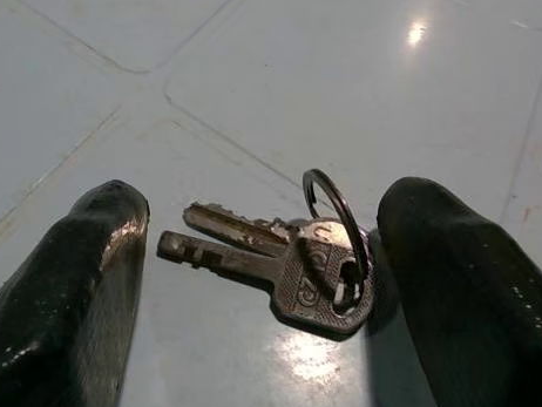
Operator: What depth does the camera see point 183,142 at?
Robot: 5.1 in
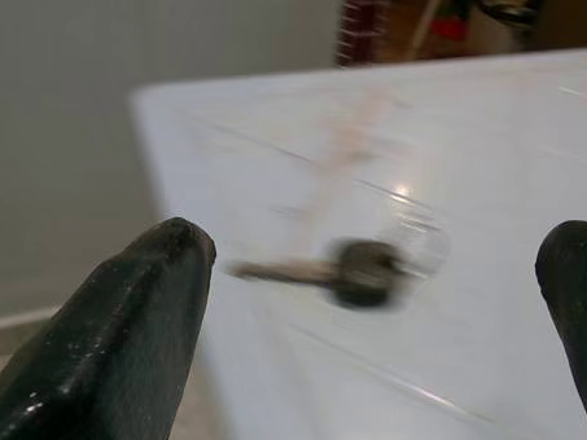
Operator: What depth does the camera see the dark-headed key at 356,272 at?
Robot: 9.7 in
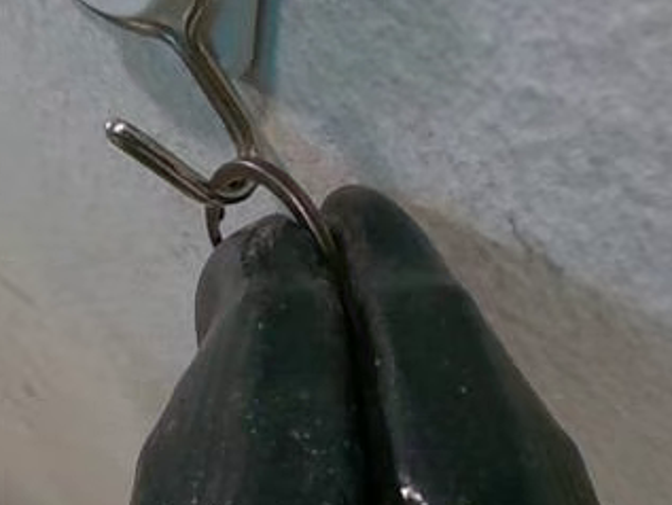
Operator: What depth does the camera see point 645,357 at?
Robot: 4.0 in
